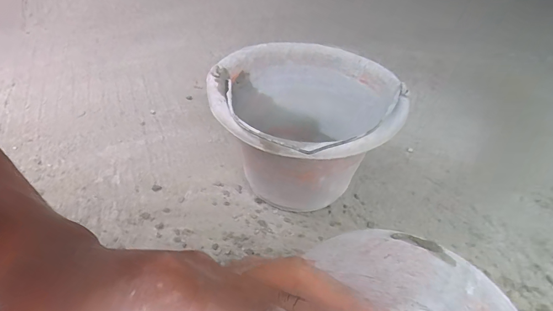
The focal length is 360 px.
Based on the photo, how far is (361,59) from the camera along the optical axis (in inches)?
20.29

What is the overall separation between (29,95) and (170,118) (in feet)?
0.91

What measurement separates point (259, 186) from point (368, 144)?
17.0cm

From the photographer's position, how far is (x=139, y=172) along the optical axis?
0.54 m

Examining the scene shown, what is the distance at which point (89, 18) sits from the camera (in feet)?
3.02

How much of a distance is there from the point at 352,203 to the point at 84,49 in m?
0.69

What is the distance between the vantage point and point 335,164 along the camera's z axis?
16.02 inches

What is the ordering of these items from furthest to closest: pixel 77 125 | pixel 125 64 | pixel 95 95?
pixel 125 64 > pixel 95 95 > pixel 77 125

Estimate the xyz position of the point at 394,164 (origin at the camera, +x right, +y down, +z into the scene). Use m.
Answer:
(0.196, 0.015, 0.597)

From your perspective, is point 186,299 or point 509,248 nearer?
point 186,299

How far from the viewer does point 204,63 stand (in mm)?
798

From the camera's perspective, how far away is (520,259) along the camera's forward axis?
1.562 feet

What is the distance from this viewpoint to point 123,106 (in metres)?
0.66

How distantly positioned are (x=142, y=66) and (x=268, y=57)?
1.209 feet

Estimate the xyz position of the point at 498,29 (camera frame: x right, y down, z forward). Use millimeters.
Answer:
(661, -376, 1075)

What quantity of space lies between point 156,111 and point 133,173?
169 mm

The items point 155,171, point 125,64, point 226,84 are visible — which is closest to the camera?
point 226,84

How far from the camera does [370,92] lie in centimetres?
51.7

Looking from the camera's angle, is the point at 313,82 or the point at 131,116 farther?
the point at 131,116

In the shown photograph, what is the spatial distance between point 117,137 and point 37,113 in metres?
0.17

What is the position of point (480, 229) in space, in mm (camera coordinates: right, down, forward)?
(289, 105, 511)

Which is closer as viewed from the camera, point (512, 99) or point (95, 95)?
point (95, 95)

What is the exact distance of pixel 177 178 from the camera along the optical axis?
54.0 cm
